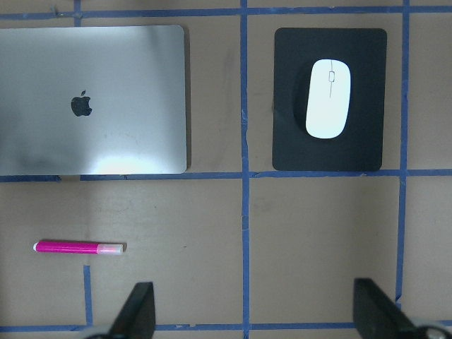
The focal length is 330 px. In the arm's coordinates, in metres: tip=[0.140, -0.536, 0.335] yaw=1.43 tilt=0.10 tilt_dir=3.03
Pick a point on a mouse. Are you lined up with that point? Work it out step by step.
Mouse: at (328, 97)
Going straight down, the gripper lands at: (237, 203)
Error right in the image: about 0.133 m
Error up in the image: about 0.152 m
Image right, in the arm's axes = (cos(yaw), sin(yaw)) = (cos(1.43), sin(1.43)) = (0.140, 0.990)
Image up, in the arm's axes = (-sin(yaw), cos(yaw)) = (-0.990, 0.140)
Move = error right * image right + error up * image up = 0.133 * (0.140, 0.990) + 0.152 * (-0.990, 0.140) = (-0.132, 0.153) m
Goal = tip + move = (0.140, -0.536) + (-0.132, 0.153) = (0.008, -0.383) m
Length of the move = sqrt((-0.132)^2 + 0.153^2) = 0.202 m
Lined up (within 0.02 m)? 0.202 >= 0.02, so no
